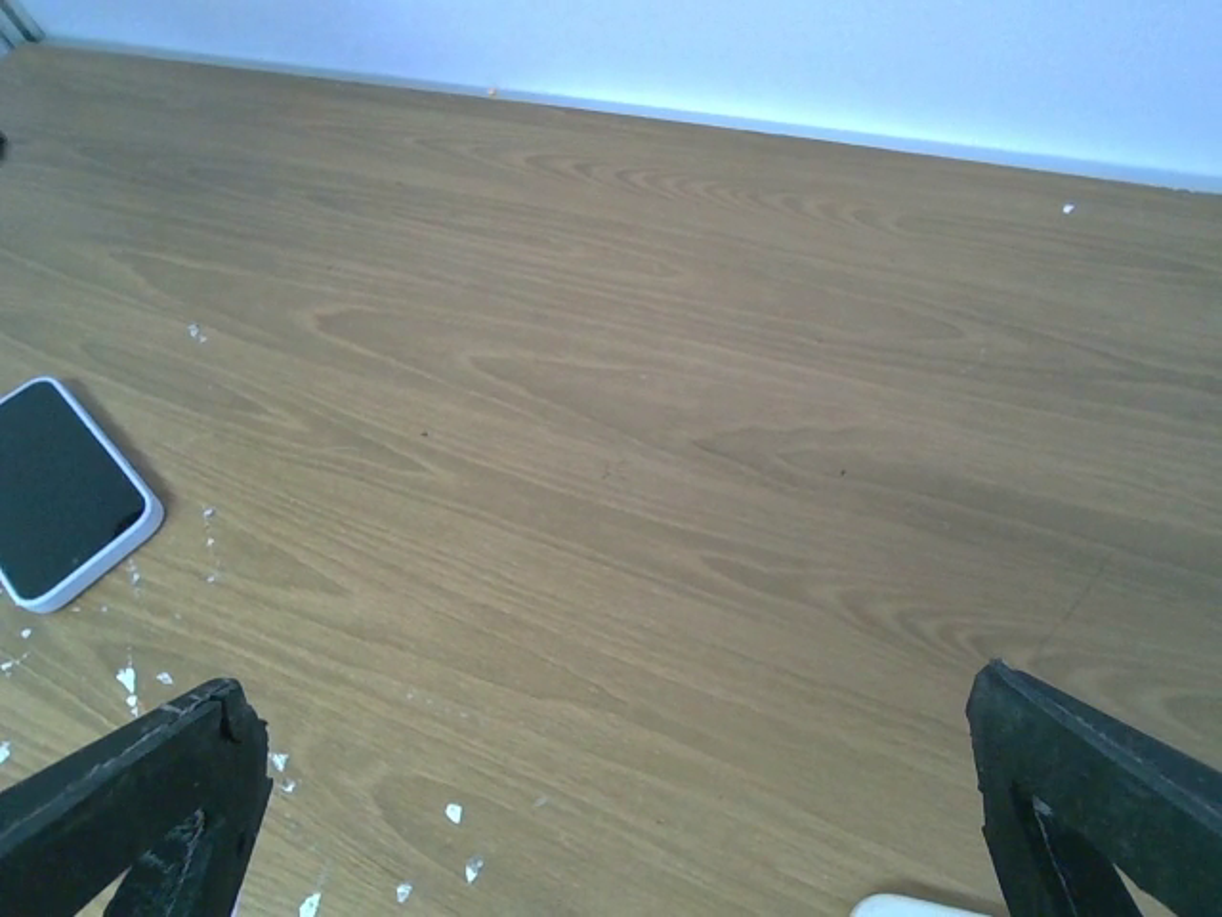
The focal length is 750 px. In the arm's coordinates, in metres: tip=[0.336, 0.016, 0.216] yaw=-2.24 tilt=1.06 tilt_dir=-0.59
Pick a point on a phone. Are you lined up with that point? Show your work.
Phone: at (79, 507)
Where the gripper would land if lowered straight down: (692, 875)
Offset right in the image ≈ -0.304 m
Offset up in the image ≈ 0.168 m
Image right, in the arm's axes = (cos(yaw), sin(yaw)) = (cos(-2.24), sin(-2.24)) = (-0.620, -0.784)
Image up, in the arm's axes = (-sin(yaw), cos(yaw)) = (0.784, -0.620)
Move = offset right × image right + offset up × image up = -0.304 × (-0.620, -0.784) + 0.168 × (0.784, -0.620) = (0.320, 0.134) m
Goal = tip + move = (0.336, 0.016) + (0.320, 0.134) = (0.656, 0.150) m
Distance to move = √(0.320² + 0.134²) = 0.347 m
Lined up (within 0.02 m)? 0.347 ≥ 0.02, so no
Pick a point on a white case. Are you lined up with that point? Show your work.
White case: at (104, 562)
Where the gripper would land if lowered straight down: (692, 875)
Offset right in the image ≈ -0.280 m
Offset up in the image ≈ 0.137 m
Image right, in the arm's axes = (cos(yaw), sin(yaw)) = (cos(-2.24), sin(-2.24)) = (-0.620, -0.784)
Image up, in the arm's axes = (-sin(yaw), cos(yaw)) = (0.784, -0.620)
Move = offset right × image right + offset up × image up = -0.280 × (-0.620, -0.784) + 0.137 × (0.784, -0.620) = (0.281, 0.135) m
Goal = tip + move = (0.336, 0.016) + (0.281, 0.135) = (0.617, 0.151) m
Distance to move = √(0.281² + 0.135²) = 0.312 m
Lined up (within 0.02 m)? 0.312 ≥ 0.02, so no
